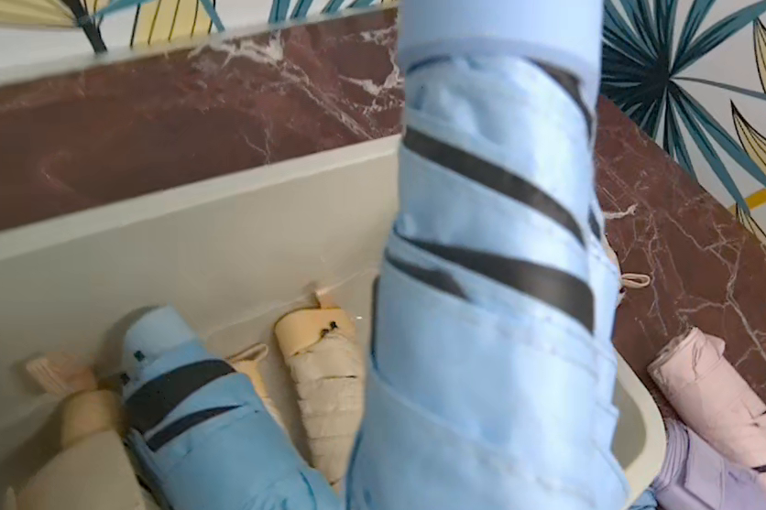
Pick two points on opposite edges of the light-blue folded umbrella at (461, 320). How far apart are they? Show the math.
Physical span ≈ 2.9 cm
Edge pixels: (373, 320), (614, 320)
Span in the image = 614 - 373 = 241 px
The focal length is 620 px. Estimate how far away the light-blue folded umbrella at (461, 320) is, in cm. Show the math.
Distance from the camera = focal length · physical span / span in the image = 620 · 2.9 / 241 = 7.5 cm
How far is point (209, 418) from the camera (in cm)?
26.6
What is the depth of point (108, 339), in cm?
29.6
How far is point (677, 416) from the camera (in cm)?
51.2
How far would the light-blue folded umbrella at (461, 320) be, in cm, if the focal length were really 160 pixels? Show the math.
Distance from the camera = focal length · physical span / span in the image = 160 · 2.9 / 241 = 1.9 cm
